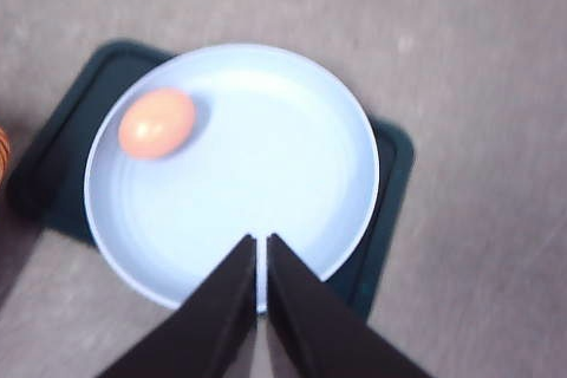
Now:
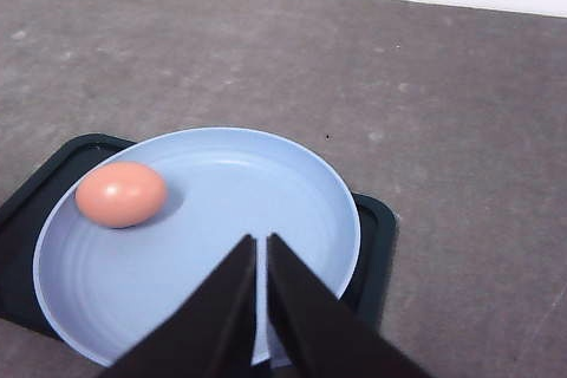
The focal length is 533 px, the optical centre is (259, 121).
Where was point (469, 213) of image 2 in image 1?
[487, 139]
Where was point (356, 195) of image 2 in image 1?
[377, 120]
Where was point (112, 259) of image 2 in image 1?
[152, 184]
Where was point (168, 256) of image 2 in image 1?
[201, 183]
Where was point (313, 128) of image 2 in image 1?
[342, 31]
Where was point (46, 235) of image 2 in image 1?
[92, 168]
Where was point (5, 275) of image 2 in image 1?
[59, 196]
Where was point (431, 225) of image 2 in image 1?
[448, 151]
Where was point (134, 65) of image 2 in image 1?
out of view
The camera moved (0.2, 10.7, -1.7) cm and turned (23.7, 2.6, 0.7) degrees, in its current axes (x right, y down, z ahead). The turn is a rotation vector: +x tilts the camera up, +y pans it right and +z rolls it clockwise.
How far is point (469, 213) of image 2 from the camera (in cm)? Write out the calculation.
Match in image 1: (487, 139)
Lens distortion: small
With the camera's turn undone = (487, 139) rotated by (-23.7, -2.6, -0.7) degrees = (483, 371)
Shift in y = 371 − 213 = 158 px
Pixels from centre = 371 − 121 = 250 px
Depth = (focal length × move down − pixels from centre × move ahead) ÷ shift = (533 × 10.7 − 250 × (-1.7)) ÷ 158 = (5703.1 − (-425)) ÷ 158 = 6128.1 ÷ 158 = 38.8 cm
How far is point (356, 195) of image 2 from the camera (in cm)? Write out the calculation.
Match in image 1: (377, 120)
Lens distortion: small
With the camera's turn undone = (377, 120) rotated by (-23.7, -2.6, -0.7) degrees = (362, 351)
Shift in y = 351 − 195 = 156 px
Pixels from centre = 351 − 121 = 230 px
Depth = (focal length × move down − pixels from centre × move ahead) ÷ shift = (533 × 10.7 − 230 × (-1.7)) ÷ 156 = (5703.1 − (-391)) ÷ 156 = 6094.1 ÷ 156 = 39.1 cm
